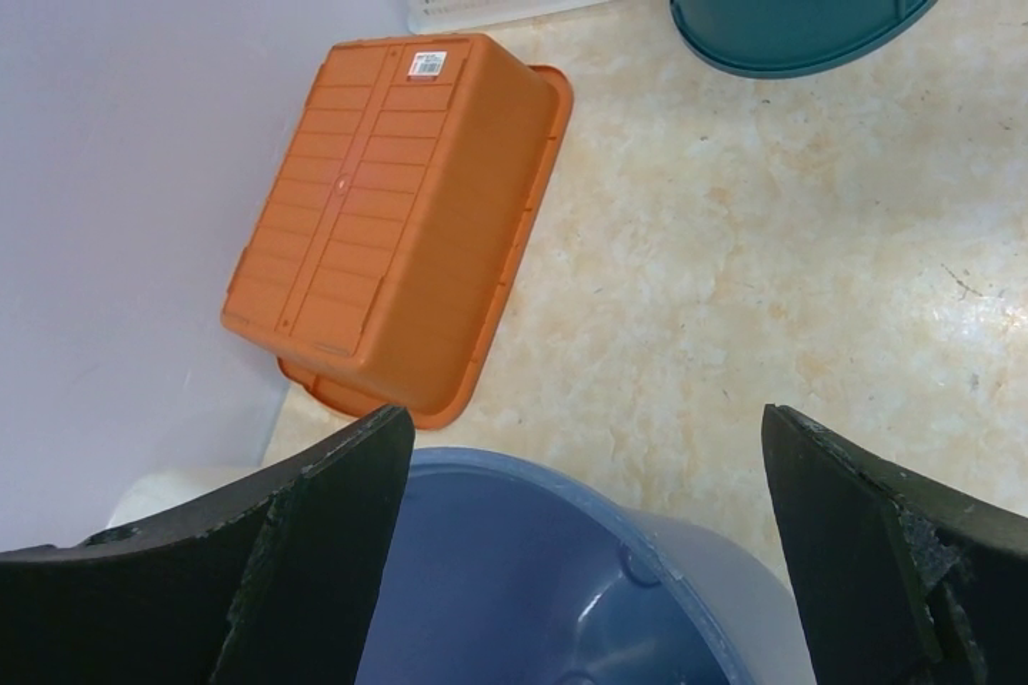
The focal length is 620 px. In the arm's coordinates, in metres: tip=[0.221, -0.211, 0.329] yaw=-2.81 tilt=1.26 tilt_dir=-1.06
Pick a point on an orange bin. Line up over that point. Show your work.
Orange bin: pixel (379, 264)
Spot straight below the gripper: (809, 511)
Gap right in the picture ≈ -0.298 m
Gap up in the picture ≈ 0.201 m
Picture right, in the arm's axes = (cos(yaw), sin(yaw)) = (cos(-2.81), sin(-2.81)) = (-0.946, -0.326)
Picture up, in the arm's axes = (-sin(yaw), cos(yaw)) = (0.326, -0.946)
Move = gap right × picture right + gap up × picture up = -0.298 × (-0.946, -0.326) + 0.201 × (0.326, -0.946) = (0.347, -0.093) m
New position = tip + move = (0.221, -0.211) + (0.347, -0.093) = (0.568, -0.304) m
Distance to move = √(0.347² + (-0.093)²) = 0.359 m
Lined up before the move (within 0.02 m)? 0.359 ≥ 0.02, so no
